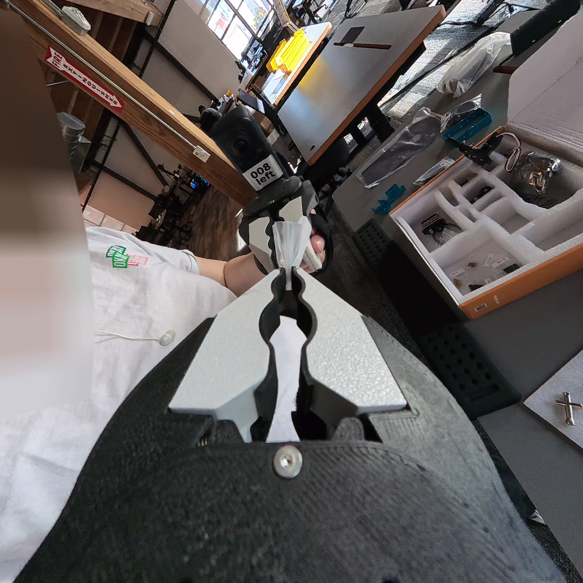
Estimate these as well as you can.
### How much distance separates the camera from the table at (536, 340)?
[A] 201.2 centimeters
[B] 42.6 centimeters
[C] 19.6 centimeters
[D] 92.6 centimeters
[B] 42.6 centimeters

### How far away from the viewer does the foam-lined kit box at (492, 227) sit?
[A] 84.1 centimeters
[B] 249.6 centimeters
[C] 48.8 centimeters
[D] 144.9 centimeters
[C] 48.8 centimeters

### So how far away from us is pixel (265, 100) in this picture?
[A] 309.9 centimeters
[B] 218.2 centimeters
[A] 309.9 centimeters

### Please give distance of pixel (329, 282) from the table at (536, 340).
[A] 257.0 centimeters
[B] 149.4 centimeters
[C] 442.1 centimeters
[B] 149.4 centimeters

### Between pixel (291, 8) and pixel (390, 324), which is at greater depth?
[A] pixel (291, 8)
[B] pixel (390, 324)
[A] pixel (291, 8)

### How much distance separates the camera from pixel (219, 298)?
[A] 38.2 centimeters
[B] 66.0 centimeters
[A] 38.2 centimeters

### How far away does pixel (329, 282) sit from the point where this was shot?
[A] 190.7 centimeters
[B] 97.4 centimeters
[A] 190.7 centimeters

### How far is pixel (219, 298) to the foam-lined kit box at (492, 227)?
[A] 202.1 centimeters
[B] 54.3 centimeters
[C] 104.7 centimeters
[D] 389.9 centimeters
[B] 54.3 centimeters

